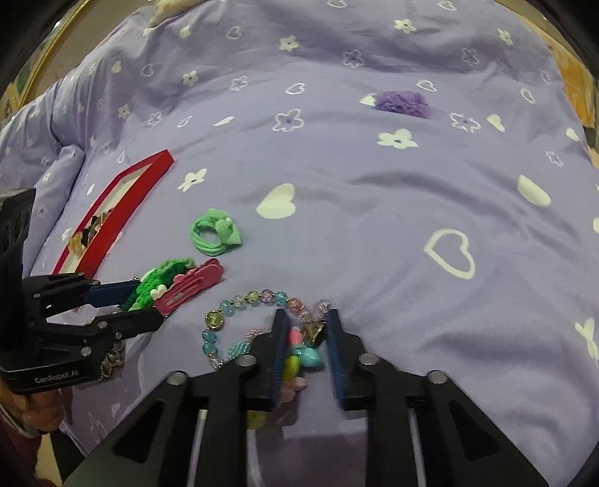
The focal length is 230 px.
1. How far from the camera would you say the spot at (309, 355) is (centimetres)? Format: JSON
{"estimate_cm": 10.0}
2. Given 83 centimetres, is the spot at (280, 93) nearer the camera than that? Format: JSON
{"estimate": true}
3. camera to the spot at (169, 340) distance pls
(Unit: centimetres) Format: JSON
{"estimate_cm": 13.2}
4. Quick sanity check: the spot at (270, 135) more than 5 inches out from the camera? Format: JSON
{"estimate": true}
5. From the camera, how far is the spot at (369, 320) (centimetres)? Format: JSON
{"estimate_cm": 11.0}
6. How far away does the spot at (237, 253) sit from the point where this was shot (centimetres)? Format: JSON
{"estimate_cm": 16.8}
